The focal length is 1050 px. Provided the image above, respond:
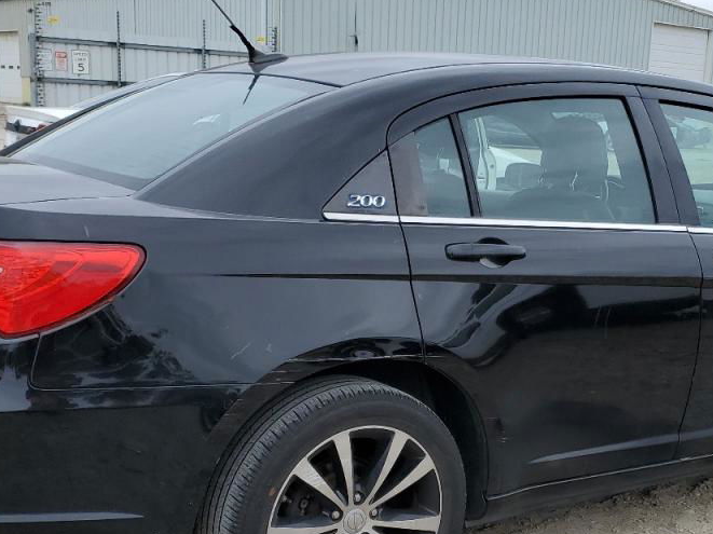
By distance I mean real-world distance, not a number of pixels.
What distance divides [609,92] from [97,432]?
6.40 ft

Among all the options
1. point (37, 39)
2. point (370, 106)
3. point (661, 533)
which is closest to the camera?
point (370, 106)

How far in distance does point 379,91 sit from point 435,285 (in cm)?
59

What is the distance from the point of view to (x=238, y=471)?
8.55ft

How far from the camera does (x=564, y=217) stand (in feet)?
10.4

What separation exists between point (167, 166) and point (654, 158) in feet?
5.12

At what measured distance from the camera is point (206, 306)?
254 centimetres

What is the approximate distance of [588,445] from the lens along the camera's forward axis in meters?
3.21

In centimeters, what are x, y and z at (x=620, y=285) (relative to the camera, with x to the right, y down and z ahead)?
(80, 5, 316)

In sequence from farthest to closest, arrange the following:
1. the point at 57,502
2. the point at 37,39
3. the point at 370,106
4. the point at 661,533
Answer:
the point at 37,39, the point at 661,533, the point at 370,106, the point at 57,502

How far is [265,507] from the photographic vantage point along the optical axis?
8.59 feet

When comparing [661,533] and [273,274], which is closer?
[273,274]

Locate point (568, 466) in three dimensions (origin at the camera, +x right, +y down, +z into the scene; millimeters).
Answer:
(655, 614, 3181)

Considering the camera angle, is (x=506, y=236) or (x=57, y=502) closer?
(x=57, y=502)

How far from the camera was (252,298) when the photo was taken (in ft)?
8.51

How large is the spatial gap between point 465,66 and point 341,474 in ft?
4.28

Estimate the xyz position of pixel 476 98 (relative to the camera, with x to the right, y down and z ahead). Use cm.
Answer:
(35, -49, 313)

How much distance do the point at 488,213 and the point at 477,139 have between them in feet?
0.75

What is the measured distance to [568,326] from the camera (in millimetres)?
3062

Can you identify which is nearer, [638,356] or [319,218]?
[319,218]

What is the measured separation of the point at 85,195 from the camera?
2725 mm

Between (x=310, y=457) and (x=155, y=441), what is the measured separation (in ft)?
1.30

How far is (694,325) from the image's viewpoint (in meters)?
3.32
